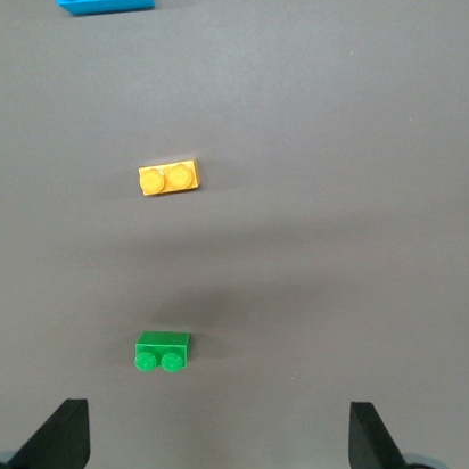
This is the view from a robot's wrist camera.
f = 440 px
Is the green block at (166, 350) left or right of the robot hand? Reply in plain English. Measured against the claw, the green block at (166, 350) lies left.
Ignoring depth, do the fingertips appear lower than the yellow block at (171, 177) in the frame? Yes.
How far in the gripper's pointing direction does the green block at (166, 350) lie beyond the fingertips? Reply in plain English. Moving straight along its axis, the tool tip reaches the level of the green block at (166, 350) after 36.5 centimeters.
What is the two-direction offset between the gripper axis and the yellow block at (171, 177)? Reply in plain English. To line the gripper up with the yellow block at (171, 177) in its own frame, it should move 7.6 centimeters to the left and 10.7 centimeters up.
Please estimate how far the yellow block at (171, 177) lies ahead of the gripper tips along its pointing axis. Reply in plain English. To be level with the yellow block at (171, 177), the gripper must still advance 33.4 centimeters.
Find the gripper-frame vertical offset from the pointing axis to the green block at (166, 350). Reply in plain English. The up/down move of the end effector in its own frame that lines it up with the green block at (166, 350) is 9.9 centimeters down.
